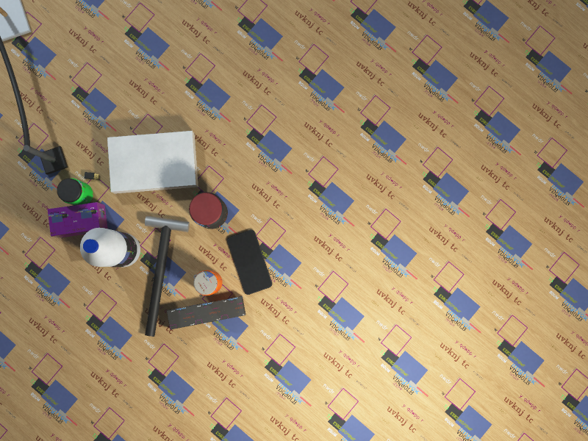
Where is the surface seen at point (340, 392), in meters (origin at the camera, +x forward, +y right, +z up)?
(1.884, 0.118, -0.436)

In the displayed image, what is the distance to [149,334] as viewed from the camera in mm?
1870

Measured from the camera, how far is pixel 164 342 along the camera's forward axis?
1894mm

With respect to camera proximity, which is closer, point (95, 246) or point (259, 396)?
point (95, 246)

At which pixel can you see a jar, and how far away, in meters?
[207, 282], 1.790 meters

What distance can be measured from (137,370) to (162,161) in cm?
53.4

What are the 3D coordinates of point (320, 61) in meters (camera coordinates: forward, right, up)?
(1.941, 0.070, 0.414)

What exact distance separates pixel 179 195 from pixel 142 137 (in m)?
0.17

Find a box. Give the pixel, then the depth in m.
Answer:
(152, 162), 1.880 m

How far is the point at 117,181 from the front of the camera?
187.7 centimetres

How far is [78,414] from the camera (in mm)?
1882

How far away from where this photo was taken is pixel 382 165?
6.308 feet

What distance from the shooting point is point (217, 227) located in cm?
190.3

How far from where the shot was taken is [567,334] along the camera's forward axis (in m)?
1.89

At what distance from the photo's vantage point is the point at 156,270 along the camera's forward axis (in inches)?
74.10

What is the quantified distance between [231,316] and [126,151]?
1.615 feet

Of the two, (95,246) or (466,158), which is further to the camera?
(466,158)

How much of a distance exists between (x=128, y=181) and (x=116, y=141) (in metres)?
0.11
